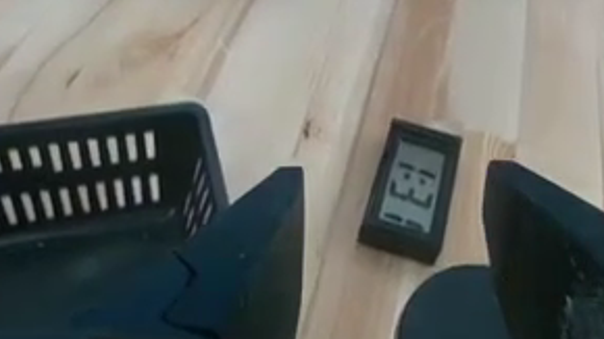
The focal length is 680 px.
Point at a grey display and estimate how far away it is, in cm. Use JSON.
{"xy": [407, 211], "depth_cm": 29.0}
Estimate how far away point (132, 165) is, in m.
0.265
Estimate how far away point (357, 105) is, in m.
0.345
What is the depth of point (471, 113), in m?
0.352
